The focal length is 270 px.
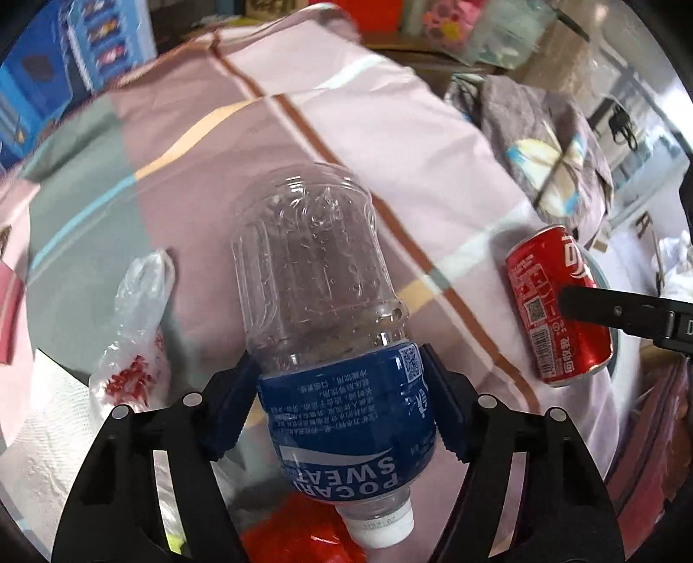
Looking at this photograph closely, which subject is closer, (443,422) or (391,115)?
(443,422)

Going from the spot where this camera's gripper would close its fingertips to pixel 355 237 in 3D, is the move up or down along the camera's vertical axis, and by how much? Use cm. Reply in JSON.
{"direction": "up", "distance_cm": 5.2}

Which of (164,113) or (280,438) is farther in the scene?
(164,113)

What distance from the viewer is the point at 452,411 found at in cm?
7.3

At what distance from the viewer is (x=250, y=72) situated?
0.207 metres

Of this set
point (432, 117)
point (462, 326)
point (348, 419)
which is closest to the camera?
point (348, 419)

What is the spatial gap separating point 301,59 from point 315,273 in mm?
249

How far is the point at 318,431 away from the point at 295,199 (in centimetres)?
8.7

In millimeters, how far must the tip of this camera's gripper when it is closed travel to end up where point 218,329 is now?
66

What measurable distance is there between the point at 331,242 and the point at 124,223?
16.6 cm

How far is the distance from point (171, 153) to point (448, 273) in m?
0.239

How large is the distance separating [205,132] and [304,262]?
17.1 cm

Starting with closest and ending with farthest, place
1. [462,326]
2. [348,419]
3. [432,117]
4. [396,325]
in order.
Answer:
[348,419], [396,325], [462,326], [432,117]

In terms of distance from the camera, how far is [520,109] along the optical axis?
0.868 feet

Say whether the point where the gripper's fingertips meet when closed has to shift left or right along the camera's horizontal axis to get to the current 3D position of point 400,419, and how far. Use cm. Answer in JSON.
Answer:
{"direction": "right", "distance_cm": 2.0}

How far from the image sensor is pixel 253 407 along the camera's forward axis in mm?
121

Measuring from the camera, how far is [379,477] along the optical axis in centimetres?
6.9

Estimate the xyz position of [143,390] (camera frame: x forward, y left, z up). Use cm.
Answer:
(8.5, 8.4, -4.7)

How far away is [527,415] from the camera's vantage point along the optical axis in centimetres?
6.4

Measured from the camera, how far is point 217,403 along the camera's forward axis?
7.3cm

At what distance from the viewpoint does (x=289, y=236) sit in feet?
0.332

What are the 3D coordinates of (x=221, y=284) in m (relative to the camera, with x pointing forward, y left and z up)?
(0.143, 0.067, -0.002)

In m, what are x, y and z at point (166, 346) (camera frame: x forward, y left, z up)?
(0.125, 0.098, -0.037)

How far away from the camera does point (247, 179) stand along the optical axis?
170 mm

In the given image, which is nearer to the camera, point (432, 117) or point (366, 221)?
point (366, 221)

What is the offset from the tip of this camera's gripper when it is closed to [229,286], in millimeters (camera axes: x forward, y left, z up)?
(12, 62, 32)

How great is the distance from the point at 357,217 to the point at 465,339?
100 millimetres
